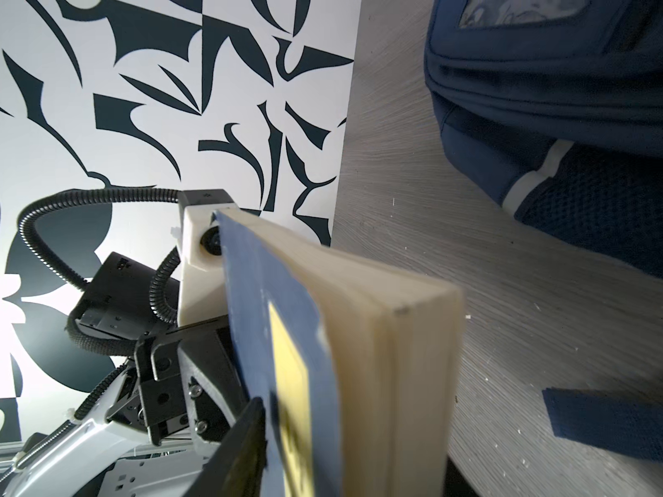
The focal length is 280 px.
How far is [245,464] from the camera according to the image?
66mm

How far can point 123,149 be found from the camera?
54.8 centimetres

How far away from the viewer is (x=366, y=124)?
1.631 feet

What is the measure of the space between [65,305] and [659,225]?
2.708 ft

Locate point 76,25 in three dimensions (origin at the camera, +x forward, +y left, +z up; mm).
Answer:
(495, 445, 365)

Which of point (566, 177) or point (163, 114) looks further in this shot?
point (163, 114)

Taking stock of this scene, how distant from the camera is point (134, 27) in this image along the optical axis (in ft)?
1.681

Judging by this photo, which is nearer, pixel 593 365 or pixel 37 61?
pixel 593 365

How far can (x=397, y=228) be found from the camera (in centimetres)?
37.1

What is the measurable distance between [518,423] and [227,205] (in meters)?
0.239

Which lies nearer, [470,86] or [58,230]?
[470,86]

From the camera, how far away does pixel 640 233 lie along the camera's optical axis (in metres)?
0.112

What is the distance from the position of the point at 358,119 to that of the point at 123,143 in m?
0.456

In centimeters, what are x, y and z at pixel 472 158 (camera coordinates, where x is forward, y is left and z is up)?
(18.9, -9.6, 5.7)

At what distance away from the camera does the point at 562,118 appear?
0.132 meters

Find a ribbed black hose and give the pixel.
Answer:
(100, 196)

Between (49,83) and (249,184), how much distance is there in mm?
369

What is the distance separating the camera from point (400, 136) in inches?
14.82
